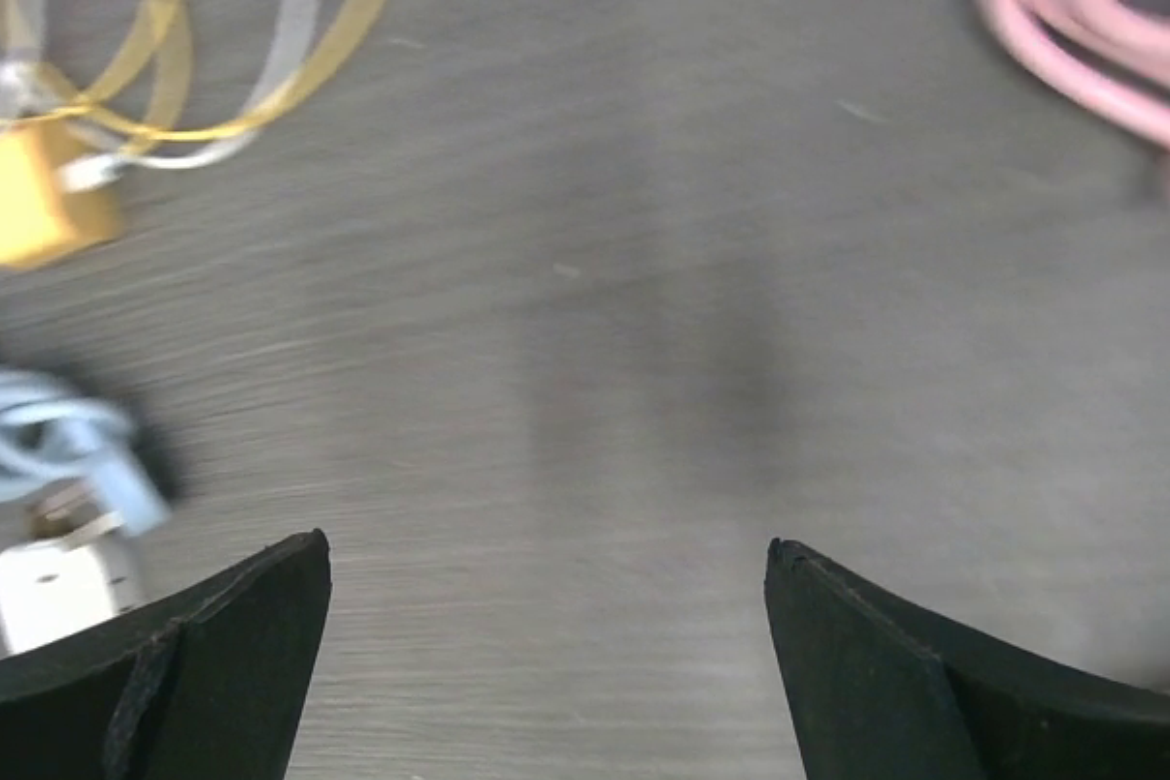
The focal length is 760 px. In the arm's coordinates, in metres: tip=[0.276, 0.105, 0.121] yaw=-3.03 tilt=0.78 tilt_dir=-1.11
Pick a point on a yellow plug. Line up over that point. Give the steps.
Yellow plug: at (22, 221)
Going straight down, the gripper lands at: (650, 472)
Error right in the picture ~ -0.225 m
Error up in the picture ~ 0.085 m
Picture right, in the arm's axes = (cos(yaw), sin(yaw)) = (cos(-3.03), sin(-3.03)) = (-0.994, -0.111)
Picture up, in the arm's axes = (-sin(yaw), cos(yaw)) = (0.111, -0.994)
Move = error right * picture right + error up * picture up = -0.225 * (-0.994, -0.111) + 0.085 * (0.111, -0.994) = (0.233, -0.060) m
Target = tip + move = (0.276, 0.105) + (0.233, -0.060) = (0.509, 0.045) m
Distance to move = sqrt(0.233**2 + (-0.060)**2) = 0.241 m
Lined up already (within 0.02 m)? 0.241 >= 0.02, so no
